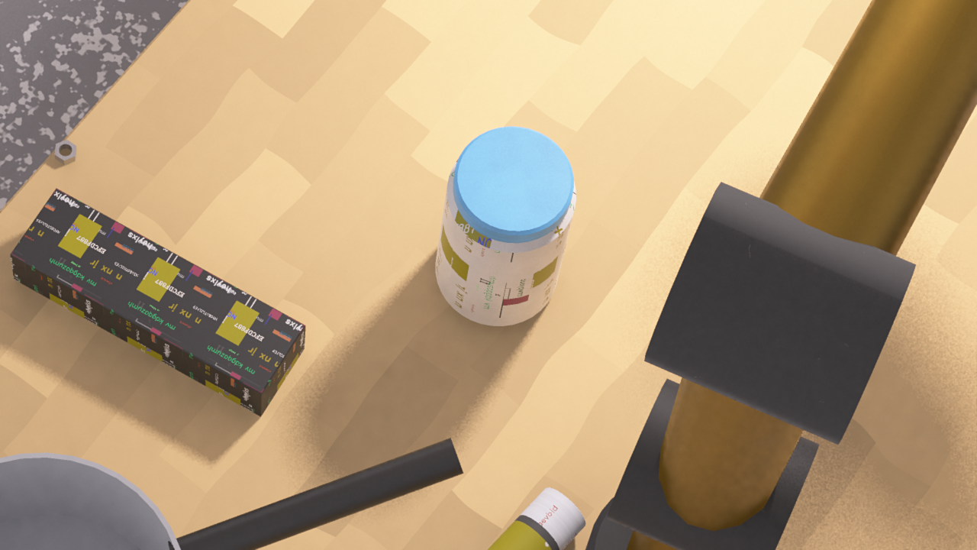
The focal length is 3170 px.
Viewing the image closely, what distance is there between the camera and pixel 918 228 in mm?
2026

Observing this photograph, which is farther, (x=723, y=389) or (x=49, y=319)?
(x=49, y=319)

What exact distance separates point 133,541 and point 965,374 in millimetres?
528

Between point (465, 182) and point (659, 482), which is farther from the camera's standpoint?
point (465, 182)

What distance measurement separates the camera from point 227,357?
1912mm

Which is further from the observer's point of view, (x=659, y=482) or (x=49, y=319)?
(x=49, y=319)

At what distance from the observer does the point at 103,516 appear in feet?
6.19

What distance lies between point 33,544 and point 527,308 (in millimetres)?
333

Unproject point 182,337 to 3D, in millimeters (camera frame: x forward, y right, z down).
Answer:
(1915, -185, 38)

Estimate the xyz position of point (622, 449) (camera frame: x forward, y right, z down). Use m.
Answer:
(1.950, 0.082, 0.107)

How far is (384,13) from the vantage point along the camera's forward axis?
2058 millimetres

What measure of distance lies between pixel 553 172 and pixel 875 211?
50.4cm

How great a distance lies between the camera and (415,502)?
1.93m

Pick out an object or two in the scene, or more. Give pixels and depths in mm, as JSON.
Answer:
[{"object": "battery", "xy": [543, 525], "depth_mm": 1891}, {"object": "box", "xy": [158, 302], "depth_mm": 1923}]

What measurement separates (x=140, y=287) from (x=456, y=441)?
0.21 metres

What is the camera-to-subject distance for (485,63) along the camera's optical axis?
2.05 meters

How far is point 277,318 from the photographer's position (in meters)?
1.93

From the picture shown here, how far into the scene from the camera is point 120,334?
6.386 feet
